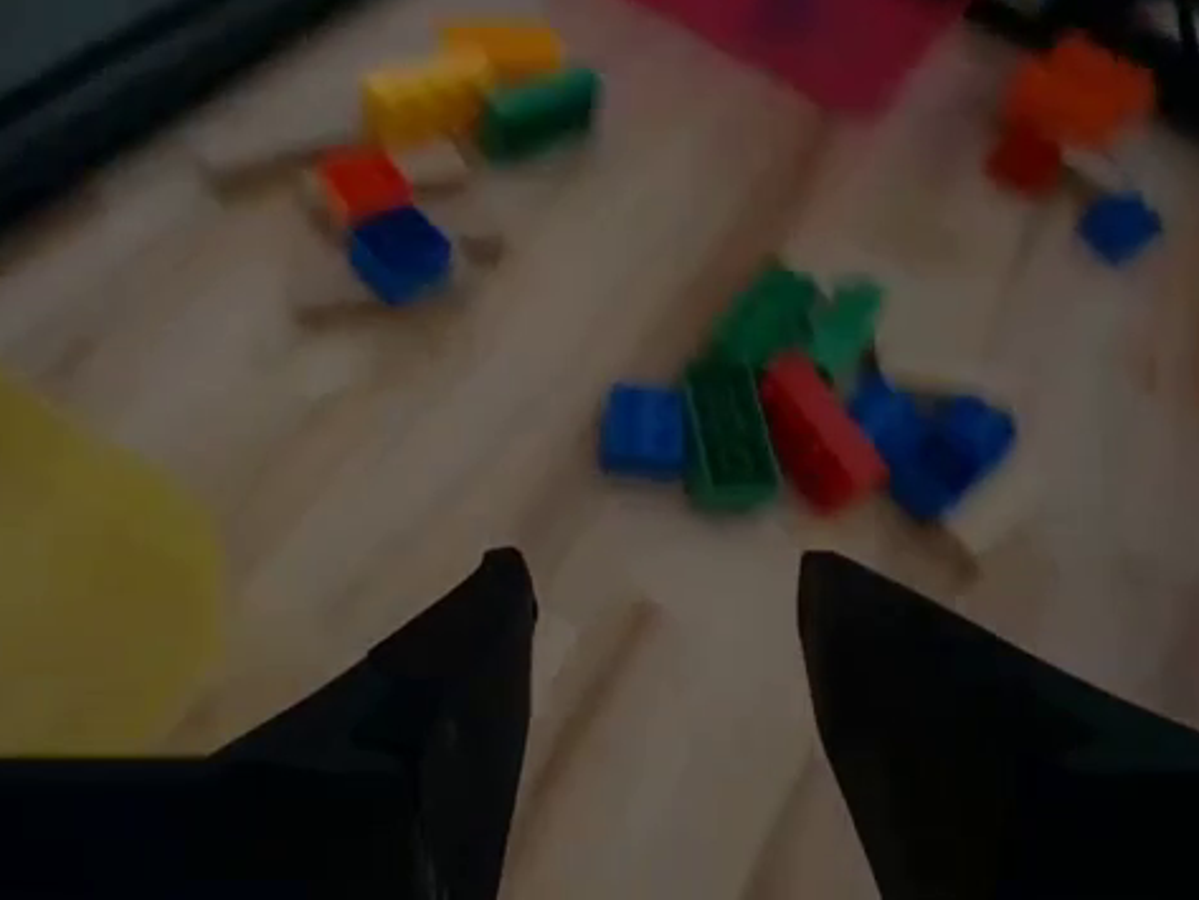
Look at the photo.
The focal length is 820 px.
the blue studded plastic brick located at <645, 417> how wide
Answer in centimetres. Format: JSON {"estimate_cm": 3.3}
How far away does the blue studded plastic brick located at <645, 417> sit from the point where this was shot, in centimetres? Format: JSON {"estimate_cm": 33.6}
